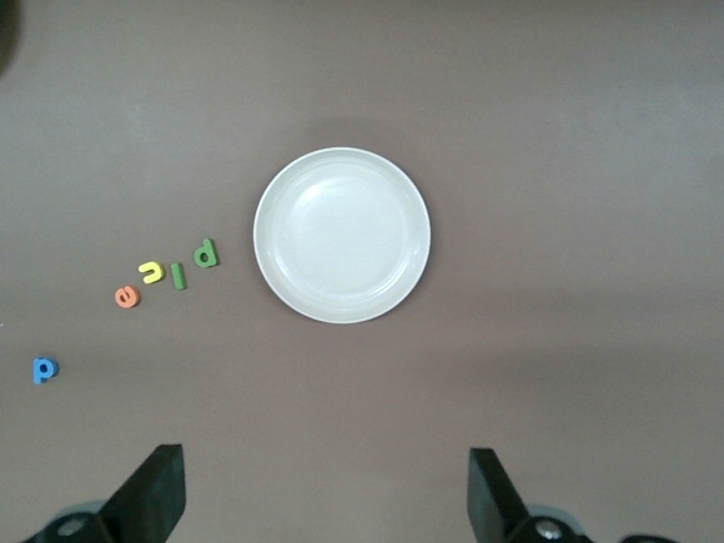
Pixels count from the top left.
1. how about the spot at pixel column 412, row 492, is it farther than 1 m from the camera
Nope
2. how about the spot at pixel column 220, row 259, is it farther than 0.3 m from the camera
Yep
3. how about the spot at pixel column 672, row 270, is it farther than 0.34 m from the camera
Yep
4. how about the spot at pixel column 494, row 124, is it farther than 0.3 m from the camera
Yep
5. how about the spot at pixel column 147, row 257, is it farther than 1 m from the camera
Nope
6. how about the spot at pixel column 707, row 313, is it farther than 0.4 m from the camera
Yep
